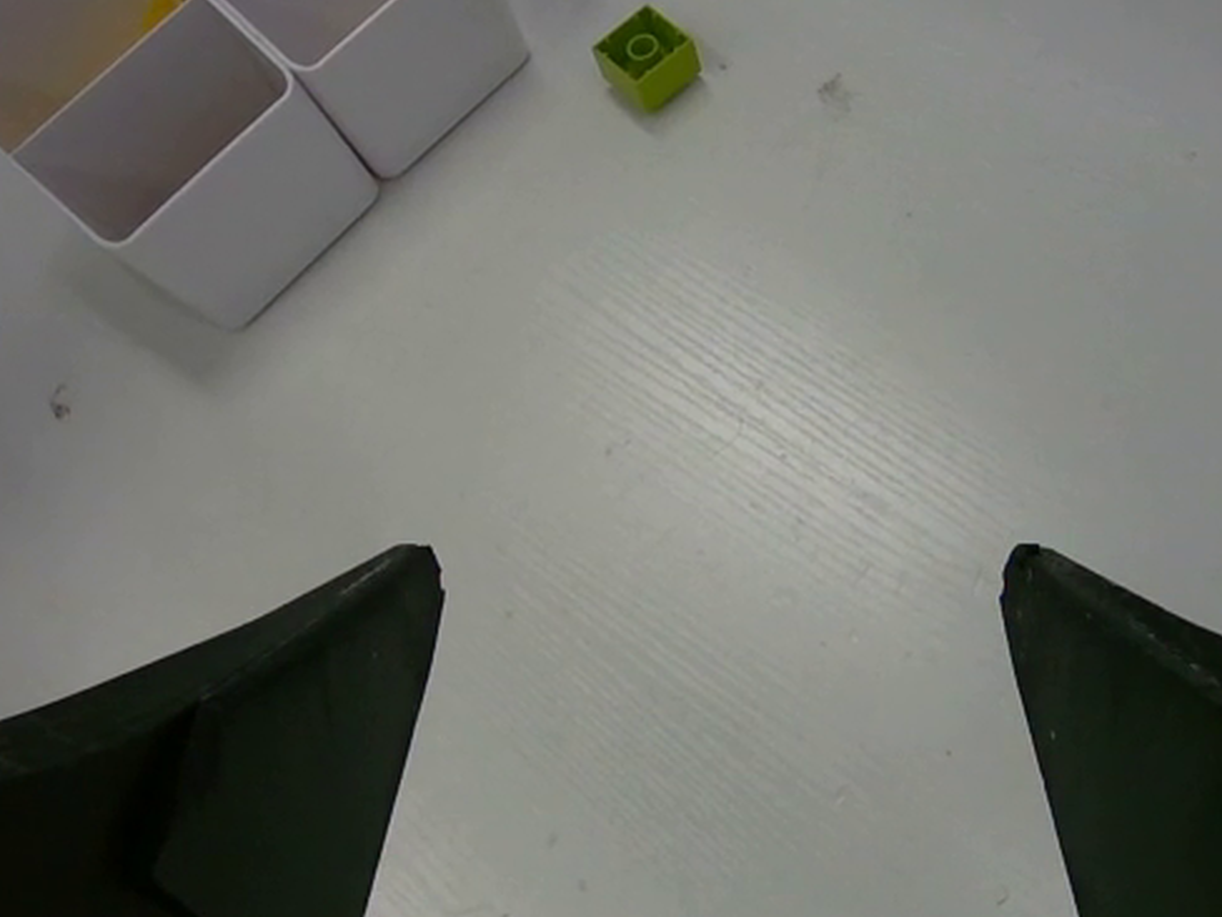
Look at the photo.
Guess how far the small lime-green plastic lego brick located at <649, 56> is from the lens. The small lime-green plastic lego brick located at <649, 56> sits 16.0 inches from the camera.
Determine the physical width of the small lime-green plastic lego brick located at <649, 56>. For the small lime-green plastic lego brick located at <649, 56>, the width is 1.4 inches.
